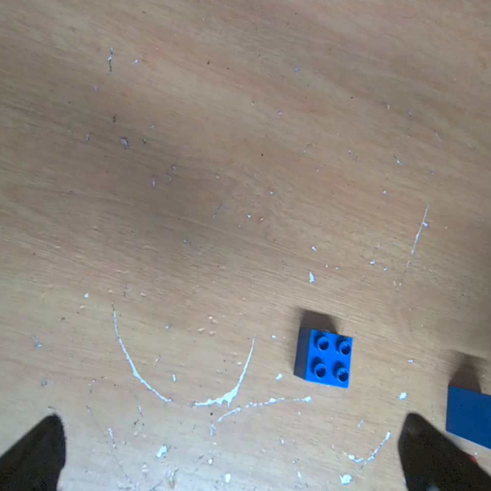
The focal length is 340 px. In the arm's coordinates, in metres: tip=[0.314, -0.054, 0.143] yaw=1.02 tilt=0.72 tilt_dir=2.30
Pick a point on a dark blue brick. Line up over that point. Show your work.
Dark blue brick: pixel (322, 362)
Going straight down, the gripper lands at: (172, 364)
Offset right in the image ~ 0.099 m
Offset up in the image ~ 0.001 m
Image right, in the arm's axes = (cos(yaw), sin(yaw)) = (cos(1.02), sin(1.02)) = (0.523, 0.852)
Image up, in the arm's axes = (-sin(yaw), cos(yaw)) = (-0.852, 0.523)
Move = offset right * image right + offset up * image up = 0.099 * (0.523, 0.852) + 0.001 * (-0.852, 0.523) = (0.051, 0.085) m
Goal = tip + move = (0.314, -0.054) + (0.051, 0.085) = (0.365, 0.031) m
Distance to move = sqrt(0.051**2 + 0.085**2) = 0.099 m
Lined up already (within 0.02 m)? 0.099 >= 0.02, so no
